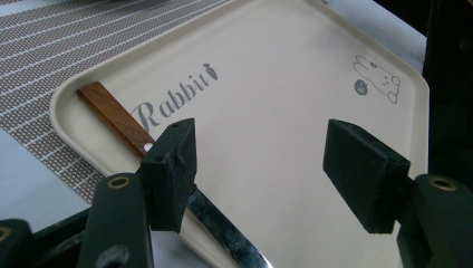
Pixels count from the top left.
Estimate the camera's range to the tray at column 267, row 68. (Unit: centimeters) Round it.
I'd estimate 25 centimeters.

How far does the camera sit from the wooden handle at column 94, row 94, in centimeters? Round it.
Around 16 centimeters.

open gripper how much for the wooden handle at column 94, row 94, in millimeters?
I'd estimate 14 millimeters.

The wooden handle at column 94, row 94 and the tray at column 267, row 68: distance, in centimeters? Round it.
I'd say 16 centimeters.

